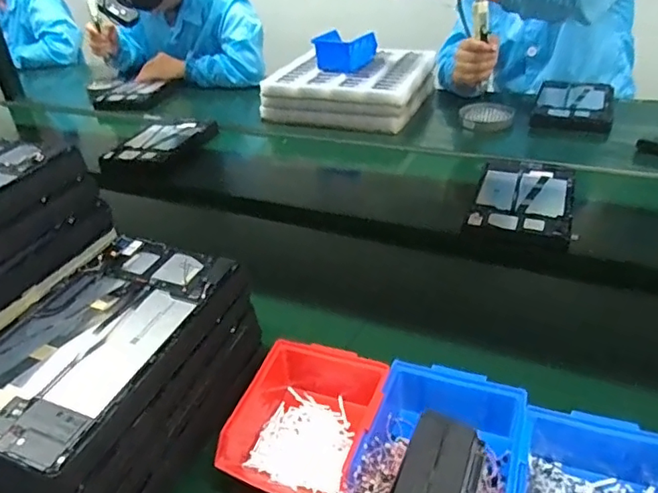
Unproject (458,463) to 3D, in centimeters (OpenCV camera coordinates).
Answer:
(4.9, 8.1, 19.9)

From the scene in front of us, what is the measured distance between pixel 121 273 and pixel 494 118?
2.874 feet

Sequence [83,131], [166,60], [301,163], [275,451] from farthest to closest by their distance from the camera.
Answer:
[83,131]
[166,60]
[301,163]
[275,451]

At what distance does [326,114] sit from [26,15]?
1286 mm

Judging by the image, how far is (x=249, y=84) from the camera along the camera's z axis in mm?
1449

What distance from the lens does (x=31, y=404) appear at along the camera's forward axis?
39.0cm

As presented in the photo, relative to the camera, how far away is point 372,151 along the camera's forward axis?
1212mm

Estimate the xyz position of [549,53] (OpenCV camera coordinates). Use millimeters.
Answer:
(524, -460, 1261)

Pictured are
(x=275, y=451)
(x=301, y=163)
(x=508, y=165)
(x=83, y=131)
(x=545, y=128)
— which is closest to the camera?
(x=275, y=451)

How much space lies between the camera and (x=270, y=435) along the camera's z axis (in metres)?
0.510

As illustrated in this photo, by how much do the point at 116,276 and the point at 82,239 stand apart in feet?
0.195

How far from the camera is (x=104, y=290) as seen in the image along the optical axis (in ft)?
1.648

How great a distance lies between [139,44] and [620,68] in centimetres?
130.7

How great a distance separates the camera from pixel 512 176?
89.9 centimetres

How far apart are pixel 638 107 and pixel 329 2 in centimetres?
125.1

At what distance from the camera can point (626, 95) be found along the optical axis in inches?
50.67

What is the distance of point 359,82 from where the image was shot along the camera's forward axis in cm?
116.5

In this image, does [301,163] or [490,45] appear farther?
[301,163]

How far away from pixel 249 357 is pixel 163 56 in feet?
3.991

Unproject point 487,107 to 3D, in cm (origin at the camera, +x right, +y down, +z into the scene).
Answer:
(34.5, -30.3, 115.5)

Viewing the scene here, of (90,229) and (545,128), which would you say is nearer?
(90,229)

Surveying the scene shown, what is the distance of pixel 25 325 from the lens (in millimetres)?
465

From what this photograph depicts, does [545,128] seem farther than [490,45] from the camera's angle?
Yes
